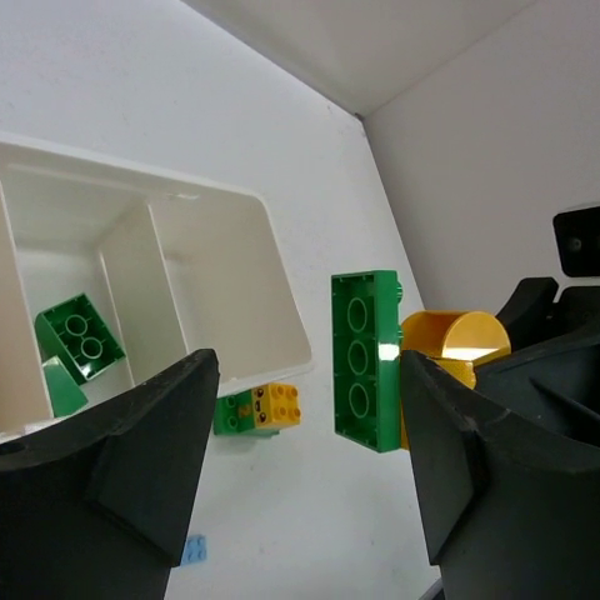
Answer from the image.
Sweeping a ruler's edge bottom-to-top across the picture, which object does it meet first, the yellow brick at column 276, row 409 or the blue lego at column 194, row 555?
The blue lego

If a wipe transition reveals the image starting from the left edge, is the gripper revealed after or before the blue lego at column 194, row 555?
After

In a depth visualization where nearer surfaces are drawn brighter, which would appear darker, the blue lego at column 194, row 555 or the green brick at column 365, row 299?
The blue lego

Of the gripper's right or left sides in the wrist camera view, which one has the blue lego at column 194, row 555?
Left

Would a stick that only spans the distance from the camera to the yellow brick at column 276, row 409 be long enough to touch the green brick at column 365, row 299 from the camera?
Yes

